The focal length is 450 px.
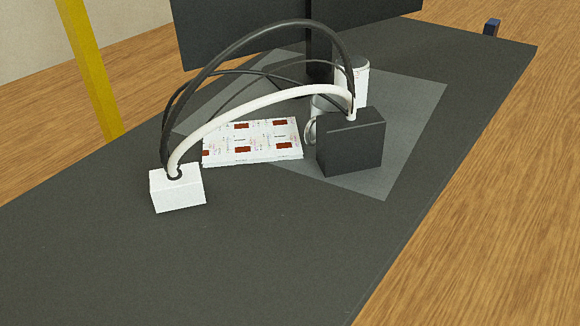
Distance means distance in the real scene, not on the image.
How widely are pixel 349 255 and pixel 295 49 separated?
0.69 meters

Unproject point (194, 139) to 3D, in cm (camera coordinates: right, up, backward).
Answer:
(-13.6, 3.4, -63.6)

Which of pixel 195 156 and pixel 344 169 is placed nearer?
pixel 344 169

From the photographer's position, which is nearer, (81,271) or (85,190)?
(81,271)

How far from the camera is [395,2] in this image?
3.489ft

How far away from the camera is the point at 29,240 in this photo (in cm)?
68.7

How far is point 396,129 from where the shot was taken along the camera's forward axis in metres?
0.88

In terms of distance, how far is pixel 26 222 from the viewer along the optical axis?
718mm

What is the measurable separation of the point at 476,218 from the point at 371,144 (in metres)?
1.38

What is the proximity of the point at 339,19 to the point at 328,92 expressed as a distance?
412 mm

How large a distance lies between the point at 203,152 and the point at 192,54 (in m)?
0.21

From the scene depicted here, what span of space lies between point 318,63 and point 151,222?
0.53 meters

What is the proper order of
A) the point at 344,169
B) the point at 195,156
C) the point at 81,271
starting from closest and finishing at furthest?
the point at 81,271 < the point at 344,169 < the point at 195,156

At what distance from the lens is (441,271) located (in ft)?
5.65

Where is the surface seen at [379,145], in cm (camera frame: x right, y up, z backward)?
(15.2, 3.0, -76.0)

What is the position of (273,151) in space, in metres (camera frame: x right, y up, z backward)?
(-0.030, 0.021, -0.822)

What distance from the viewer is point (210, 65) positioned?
59.3 cm

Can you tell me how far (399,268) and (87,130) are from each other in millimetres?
1869

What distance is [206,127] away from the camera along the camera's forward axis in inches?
24.79

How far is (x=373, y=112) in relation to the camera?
75.3cm

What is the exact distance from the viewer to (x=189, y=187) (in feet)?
2.31

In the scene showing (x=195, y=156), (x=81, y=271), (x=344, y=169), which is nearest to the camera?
(x=81, y=271)

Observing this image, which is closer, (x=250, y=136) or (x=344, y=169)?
(x=344, y=169)
